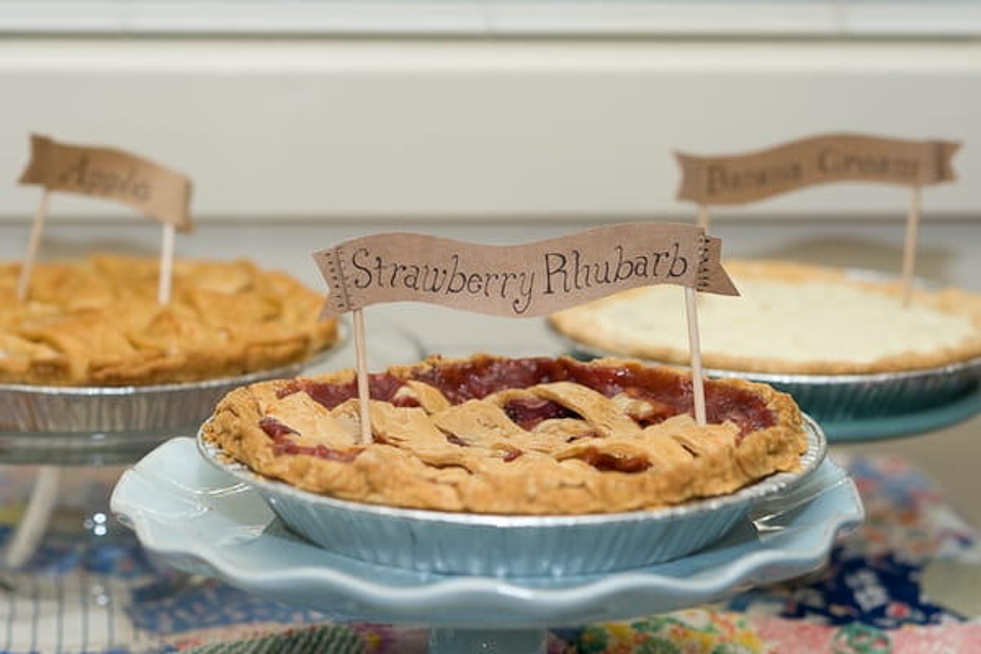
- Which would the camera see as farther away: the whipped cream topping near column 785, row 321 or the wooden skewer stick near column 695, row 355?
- The whipped cream topping is farther.
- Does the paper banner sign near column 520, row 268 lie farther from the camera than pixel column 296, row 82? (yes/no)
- No.
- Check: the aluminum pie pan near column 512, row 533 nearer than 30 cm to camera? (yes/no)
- No.
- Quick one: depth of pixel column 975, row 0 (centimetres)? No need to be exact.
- Depth: 151 cm.
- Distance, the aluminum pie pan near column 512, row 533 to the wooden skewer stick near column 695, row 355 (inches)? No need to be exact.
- Just about 6 in.
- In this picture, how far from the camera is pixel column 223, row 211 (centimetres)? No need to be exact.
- The camera is 149 cm from pixel column 223, row 211.
